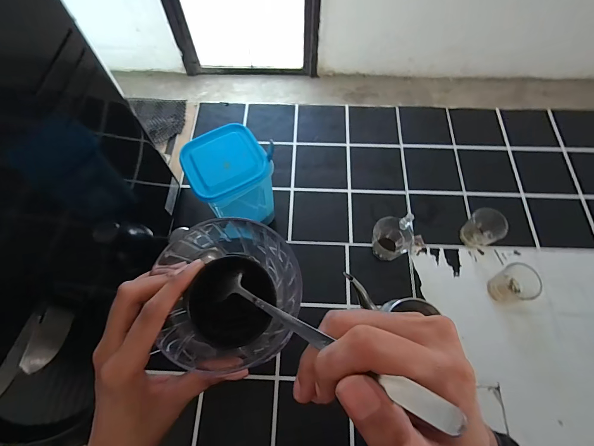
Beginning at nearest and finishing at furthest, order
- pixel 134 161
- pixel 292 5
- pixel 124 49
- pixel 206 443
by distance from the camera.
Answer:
pixel 206 443, pixel 134 161, pixel 292 5, pixel 124 49

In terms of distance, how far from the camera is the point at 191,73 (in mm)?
2178

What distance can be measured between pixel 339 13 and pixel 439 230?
1778 mm

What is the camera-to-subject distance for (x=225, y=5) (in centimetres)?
184.9

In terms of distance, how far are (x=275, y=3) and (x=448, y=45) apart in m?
1.087

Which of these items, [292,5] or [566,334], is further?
[292,5]

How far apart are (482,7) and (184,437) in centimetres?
231.3

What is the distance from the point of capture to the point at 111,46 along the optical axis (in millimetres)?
2046

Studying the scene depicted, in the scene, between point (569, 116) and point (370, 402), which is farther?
point (569, 116)

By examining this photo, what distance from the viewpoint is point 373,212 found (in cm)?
54.4

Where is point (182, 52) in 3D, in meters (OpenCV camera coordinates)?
(-0.723, -1.078, 2.028)

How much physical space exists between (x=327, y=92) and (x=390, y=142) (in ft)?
5.735

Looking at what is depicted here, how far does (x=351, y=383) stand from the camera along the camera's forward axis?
0.130m

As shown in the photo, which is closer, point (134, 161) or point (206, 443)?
point (206, 443)

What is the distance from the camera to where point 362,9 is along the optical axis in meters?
1.814

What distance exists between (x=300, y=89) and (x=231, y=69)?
49.4 cm

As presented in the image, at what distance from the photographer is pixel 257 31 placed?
6.458ft

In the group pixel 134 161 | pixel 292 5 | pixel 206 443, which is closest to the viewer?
pixel 206 443

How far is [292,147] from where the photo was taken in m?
0.604

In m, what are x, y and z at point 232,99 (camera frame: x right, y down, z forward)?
(-0.418, -0.810, 2.099)

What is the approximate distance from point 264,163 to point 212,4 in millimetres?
1916

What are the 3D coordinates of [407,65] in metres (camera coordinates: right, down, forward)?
(0.714, -1.015, 2.063)

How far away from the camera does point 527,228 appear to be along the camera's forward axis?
53.6 cm
